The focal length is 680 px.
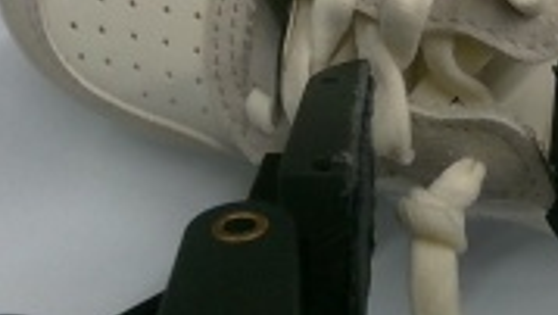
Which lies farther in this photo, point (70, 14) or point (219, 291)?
point (70, 14)

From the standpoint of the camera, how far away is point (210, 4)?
0.117 metres

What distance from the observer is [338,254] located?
7.5cm

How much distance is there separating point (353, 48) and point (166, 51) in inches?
1.55

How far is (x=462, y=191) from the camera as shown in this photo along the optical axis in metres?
0.099

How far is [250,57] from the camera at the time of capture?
0.121m

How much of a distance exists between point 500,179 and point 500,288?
5.9cm

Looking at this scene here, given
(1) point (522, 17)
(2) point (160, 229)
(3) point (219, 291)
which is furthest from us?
(2) point (160, 229)

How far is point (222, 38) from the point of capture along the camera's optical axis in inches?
4.73

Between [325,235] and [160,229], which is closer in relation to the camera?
[325,235]

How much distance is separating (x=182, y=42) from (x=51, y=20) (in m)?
0.036

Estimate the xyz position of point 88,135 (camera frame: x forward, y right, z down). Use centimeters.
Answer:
(18.4, -4.7, -0.6)

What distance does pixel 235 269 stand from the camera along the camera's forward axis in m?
0.066

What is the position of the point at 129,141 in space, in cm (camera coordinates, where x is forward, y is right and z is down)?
(18.2, -3.7, -0.5)

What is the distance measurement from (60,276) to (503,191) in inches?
4.14

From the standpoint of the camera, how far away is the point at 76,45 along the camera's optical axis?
5.66 inches

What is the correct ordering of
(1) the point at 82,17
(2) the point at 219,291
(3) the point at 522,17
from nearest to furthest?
(2) the point at 219,291
(3) the point at 522,17
(1) the point at 82,17

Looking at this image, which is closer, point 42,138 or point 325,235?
point 325,235

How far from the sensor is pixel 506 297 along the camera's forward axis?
0.154m

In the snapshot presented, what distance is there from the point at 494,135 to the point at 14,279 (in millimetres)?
117

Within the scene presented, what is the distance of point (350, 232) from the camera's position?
0.075 meters

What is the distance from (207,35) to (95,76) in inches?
1.44

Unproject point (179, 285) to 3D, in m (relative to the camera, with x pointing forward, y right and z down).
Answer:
(0.065, -0.008, 0.011)
